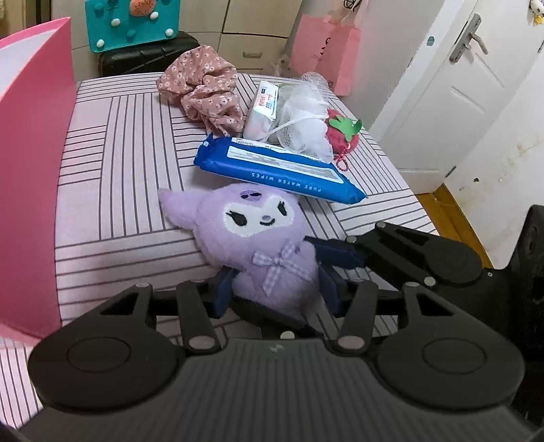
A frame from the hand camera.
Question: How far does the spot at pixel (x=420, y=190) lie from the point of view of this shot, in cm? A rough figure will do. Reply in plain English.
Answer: 140 centimeters, roughly.

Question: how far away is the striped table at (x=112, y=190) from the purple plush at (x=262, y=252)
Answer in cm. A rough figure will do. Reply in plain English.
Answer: That's roughly 13 centimeters.

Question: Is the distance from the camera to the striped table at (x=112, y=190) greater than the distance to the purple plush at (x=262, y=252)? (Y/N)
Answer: Y

